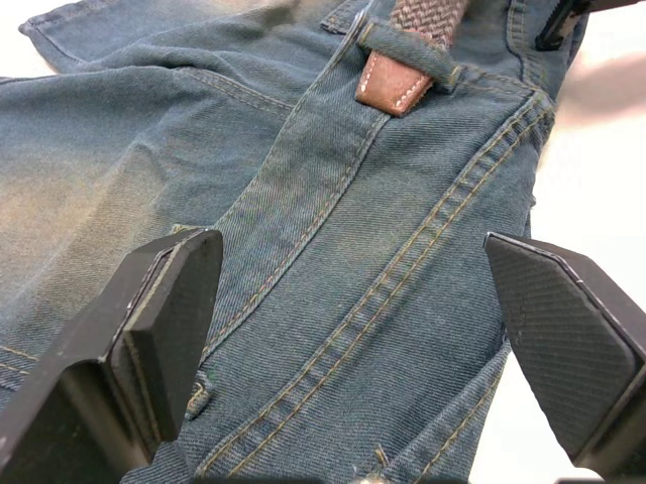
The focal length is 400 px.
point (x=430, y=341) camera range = 6.5 inches
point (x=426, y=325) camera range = 6.7 inches
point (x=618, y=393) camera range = 2.4 inches
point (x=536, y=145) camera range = 8.3 inches
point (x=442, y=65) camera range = 8.4 inches
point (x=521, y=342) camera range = 3.6 inches
